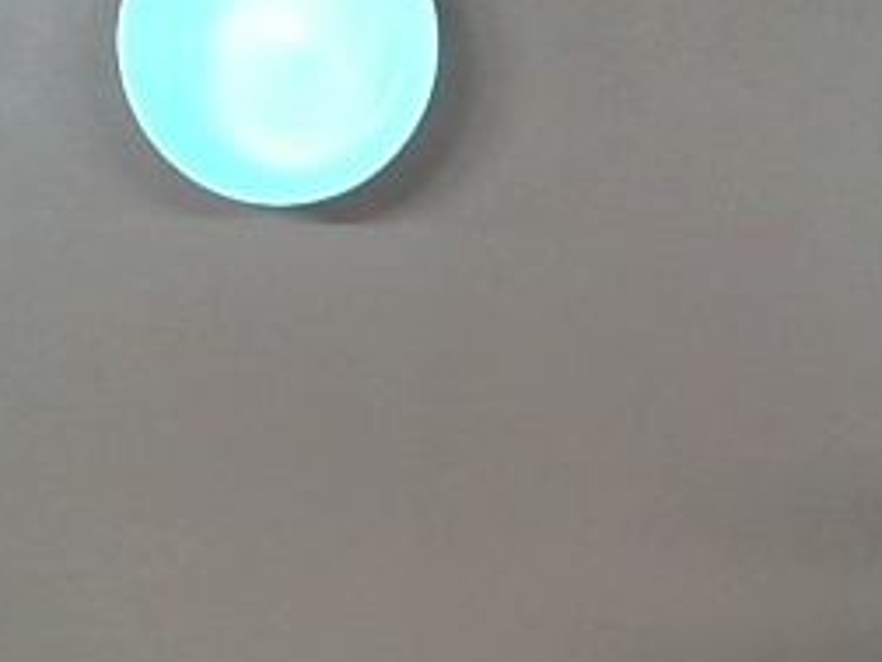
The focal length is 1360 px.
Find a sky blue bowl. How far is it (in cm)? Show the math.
Position in the image: (274, 19)
Edges: (117, 42), (435, 42)
Size in the image = 435 - 117 = 318 px
Real size: about 12.2 cm
Distance from the camera = focal length * real size / size in the image = 1360 * 12.2 / 318 = 52.2 cm
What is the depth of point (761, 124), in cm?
54.6
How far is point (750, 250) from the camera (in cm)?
55.1
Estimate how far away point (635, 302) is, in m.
0.555
